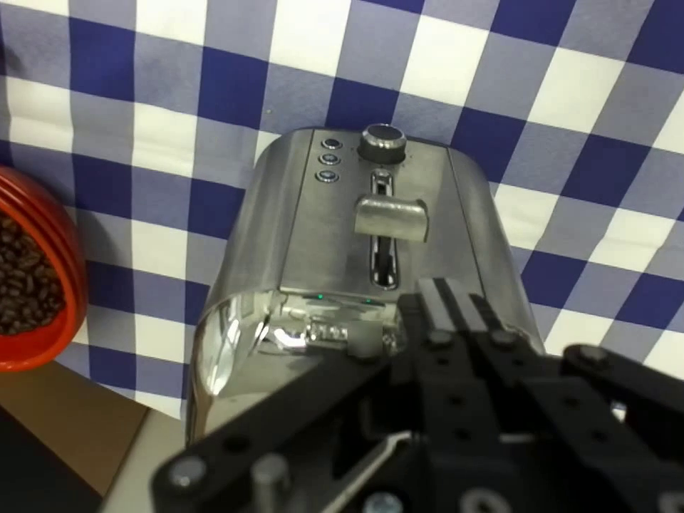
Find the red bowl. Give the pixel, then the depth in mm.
(13, 213), 291 mm

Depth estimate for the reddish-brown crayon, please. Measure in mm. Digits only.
No reddish-brown crayon visible.

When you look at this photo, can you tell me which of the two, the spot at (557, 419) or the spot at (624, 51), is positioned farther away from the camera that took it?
spot at (624, 51)

